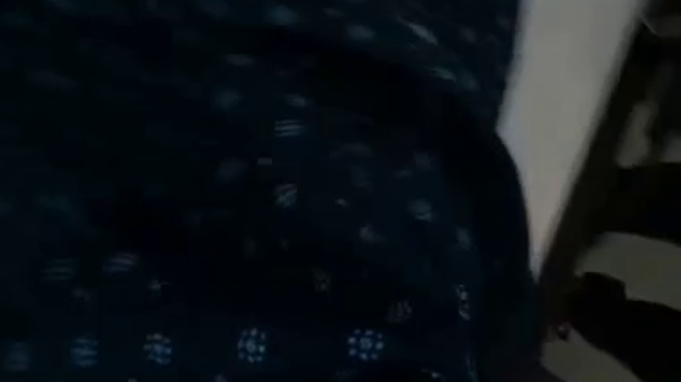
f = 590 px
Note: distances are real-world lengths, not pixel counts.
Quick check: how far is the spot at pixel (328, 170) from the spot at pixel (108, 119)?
2.5 inches.

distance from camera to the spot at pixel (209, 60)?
7.0 inches.

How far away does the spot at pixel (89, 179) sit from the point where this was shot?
6.7 inches.

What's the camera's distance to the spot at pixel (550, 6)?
9.1 inches.

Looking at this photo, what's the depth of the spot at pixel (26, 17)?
6.7 inches.

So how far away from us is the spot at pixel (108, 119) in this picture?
6.8 inches.

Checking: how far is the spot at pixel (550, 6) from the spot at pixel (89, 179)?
7.1 inches.

